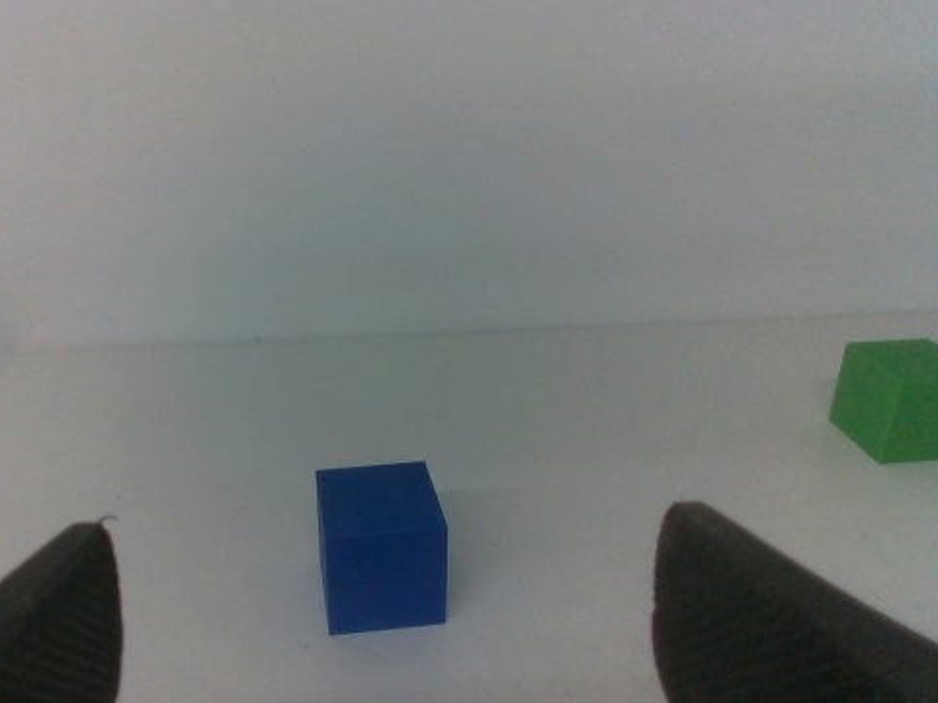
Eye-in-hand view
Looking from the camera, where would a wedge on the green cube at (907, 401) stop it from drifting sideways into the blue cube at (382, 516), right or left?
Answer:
left
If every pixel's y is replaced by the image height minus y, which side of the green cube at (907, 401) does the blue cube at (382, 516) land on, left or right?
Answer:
left
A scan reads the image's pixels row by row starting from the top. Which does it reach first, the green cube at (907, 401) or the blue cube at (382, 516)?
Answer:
the green cube
